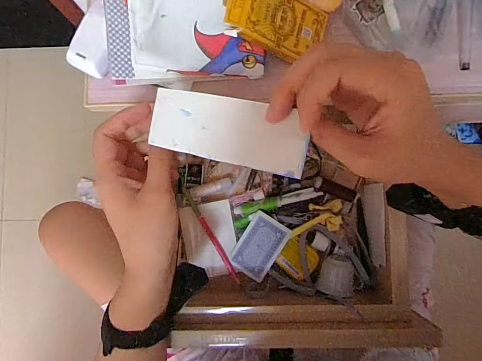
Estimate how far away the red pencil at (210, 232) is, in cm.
47.3
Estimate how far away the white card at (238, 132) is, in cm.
25.5
